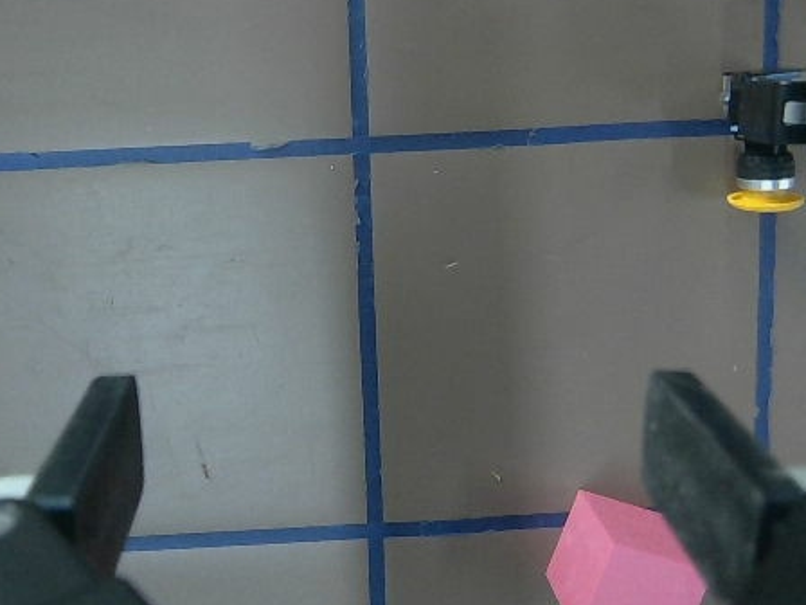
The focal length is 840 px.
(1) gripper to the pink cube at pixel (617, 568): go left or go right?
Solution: right
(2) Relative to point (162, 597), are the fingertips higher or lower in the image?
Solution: higher
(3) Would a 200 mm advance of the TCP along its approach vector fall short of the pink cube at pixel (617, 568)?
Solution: yes
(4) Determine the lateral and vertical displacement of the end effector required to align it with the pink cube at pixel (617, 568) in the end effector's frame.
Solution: right 137 mm, then down 224 mm
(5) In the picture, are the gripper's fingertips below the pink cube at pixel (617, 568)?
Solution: no
